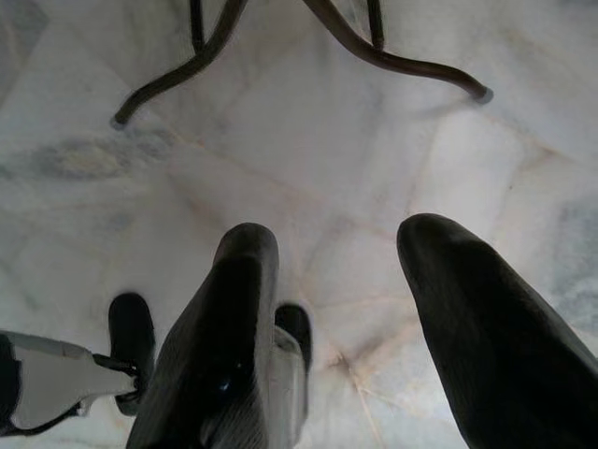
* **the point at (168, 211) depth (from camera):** 25.3 inches
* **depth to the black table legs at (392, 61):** 19.7 inches
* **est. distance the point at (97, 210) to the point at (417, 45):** 24.3 inches
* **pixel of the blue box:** not in the image
